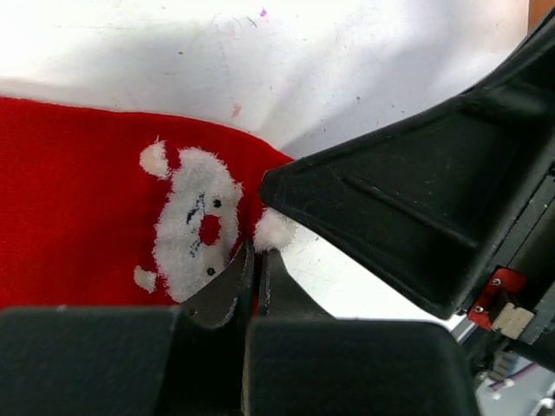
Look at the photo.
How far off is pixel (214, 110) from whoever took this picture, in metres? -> 0.136
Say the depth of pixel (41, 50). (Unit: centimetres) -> 10.1
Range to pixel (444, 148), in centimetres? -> 9.9
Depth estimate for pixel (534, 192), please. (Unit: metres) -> 0.084
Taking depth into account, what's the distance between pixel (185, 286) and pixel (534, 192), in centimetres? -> 11.8
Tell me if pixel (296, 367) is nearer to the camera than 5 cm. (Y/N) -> Y
